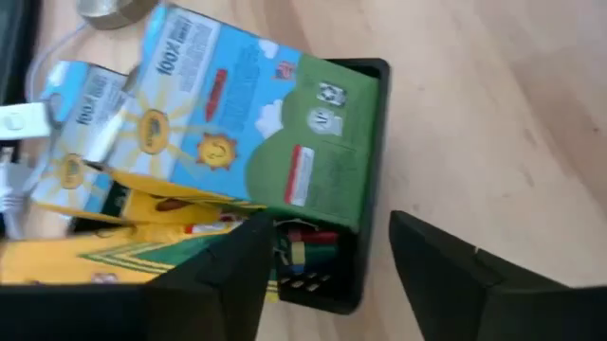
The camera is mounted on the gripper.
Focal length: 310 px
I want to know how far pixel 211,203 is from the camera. approximately 121 mm
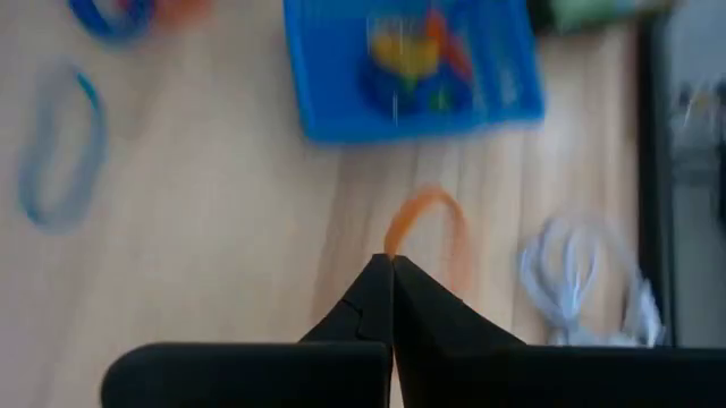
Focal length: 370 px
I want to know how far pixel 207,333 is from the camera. approximately 190 mm
